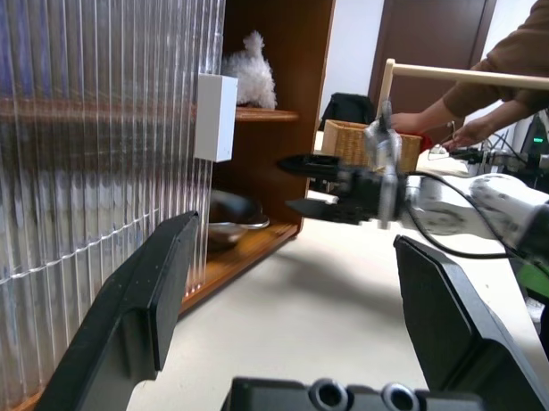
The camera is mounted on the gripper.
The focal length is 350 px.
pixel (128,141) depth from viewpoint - 20.6cm
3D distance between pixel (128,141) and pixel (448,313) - 18.9cm
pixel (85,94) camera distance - 17.5cm
